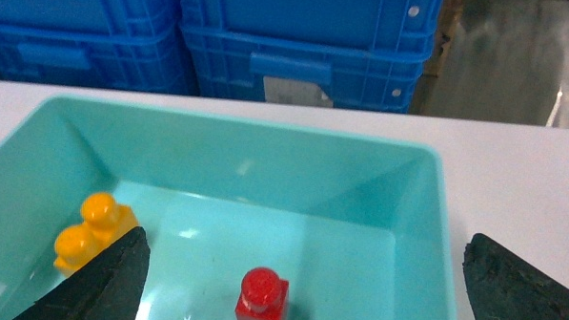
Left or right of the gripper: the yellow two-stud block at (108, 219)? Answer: Should be left.
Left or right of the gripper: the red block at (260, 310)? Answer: Should be left.
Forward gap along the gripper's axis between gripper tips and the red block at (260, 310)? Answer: Close to 8.8 cm.
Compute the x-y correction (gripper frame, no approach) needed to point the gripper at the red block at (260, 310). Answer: The sideways and vertical offset from the gripper's axis to the red block at (260, 310) is 1.7 cm to the left and 14.1 cm down.
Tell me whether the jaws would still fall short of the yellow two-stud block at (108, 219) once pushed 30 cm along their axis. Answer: Nope.
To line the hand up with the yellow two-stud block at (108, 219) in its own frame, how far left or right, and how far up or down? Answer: Move 13.8 cm to the left and 11.9 cm down.
